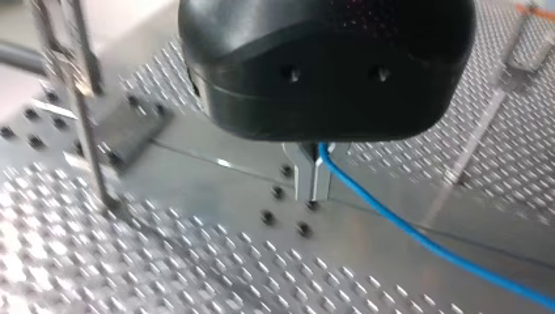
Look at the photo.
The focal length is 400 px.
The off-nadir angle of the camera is 48 degrees.
